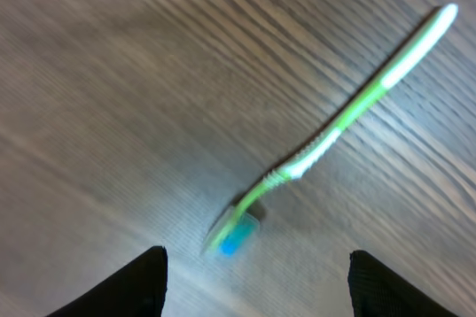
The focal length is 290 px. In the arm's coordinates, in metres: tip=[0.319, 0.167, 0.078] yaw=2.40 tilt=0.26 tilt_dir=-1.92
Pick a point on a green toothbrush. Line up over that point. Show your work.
Green toothbrush: pixel (290, 171)
Going straight down, the gripper lands at: (272, 186)
Offset right in the picture ≈ 0.010 m
Offset up in the picture ≈ 0.011 m
Picture right, in the arm's axes = (cos(yaw), sin(yaw)) = (cos(2.40), sin(2.40)) = (-0.737, 0.675)
Picture up, in the arm's axes = (-sin(yaw), cos(yaw)) = (-0.675, -0.737)
Move = offset right · picture right + offset up · picture up = 0.010 · (-0.737, 0.675) + 0.011 · (-0.675, -0.737) = (-0.015, -0.001) m
Goal = tip + move = (0.319, 0.167) + (-0.015, -0.001) = (0.304, 0.166) m
Distance to move = √((-0.015)² + (-0.001)²) = 0.015 m
Lined up already (within 0.02 m)? 0.015 < 0.02, so yes
